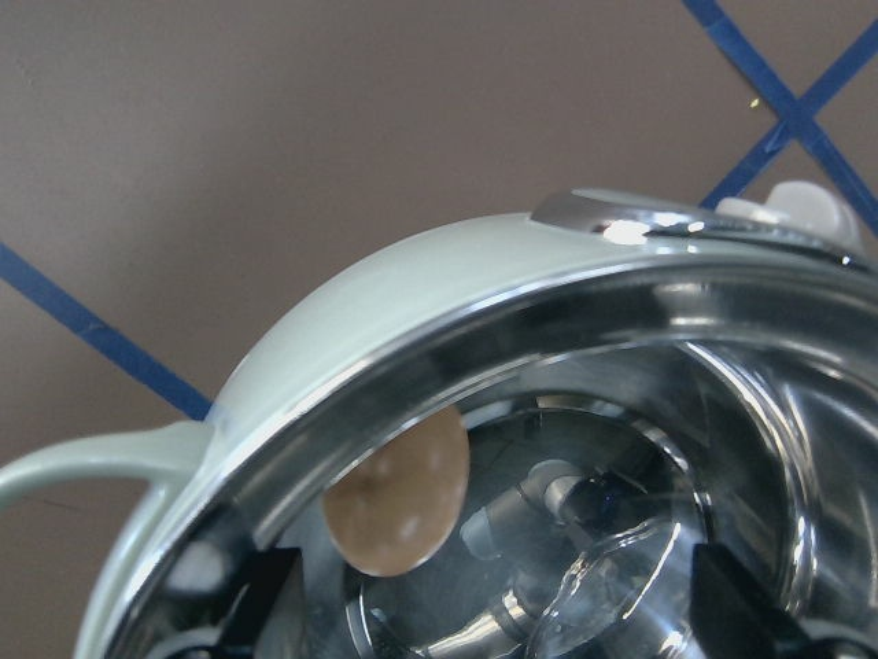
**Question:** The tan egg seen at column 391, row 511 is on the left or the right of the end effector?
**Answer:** That's left.

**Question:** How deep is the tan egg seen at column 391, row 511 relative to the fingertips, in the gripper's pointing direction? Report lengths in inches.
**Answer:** Something like 0.4 inches.

